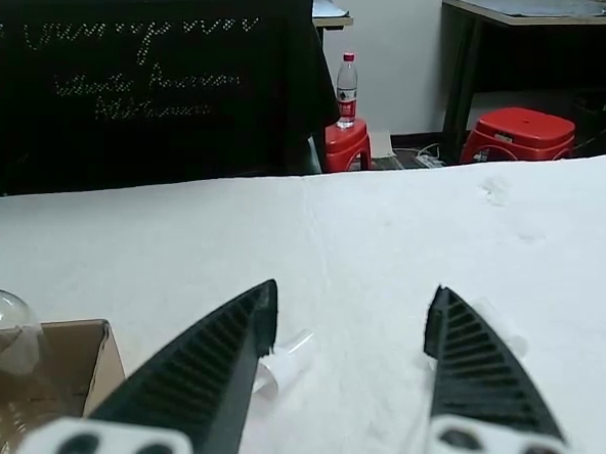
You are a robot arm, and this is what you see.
Could you check which is nearer to the camera, the spot at 343,91 or the spot at 322,183? Tell me briefly.
Pretty sure it's the spot at 322,183.

When you look at this photo, can you tell me which of the two, the spot at 505,297 or the spot at 395,63, is positioned farther away from the camera that took it? Tell me briefly.
The spot at 395,63 is more distant.

Would you say the spot at 393,116 is behind the spot at 154,376, depth-wise, from the camera's view?
yes

How far apart, point to point, are the spot at 370,445 and the spot at 505,297? I need it in centimetres. Tell me briefly.
They're about 18.1 centimetres apart.

What is the distance between the camera and the spot at 370,445? I need it in centimetres. Tell me briefly.
27.0 centimetres from the camera.

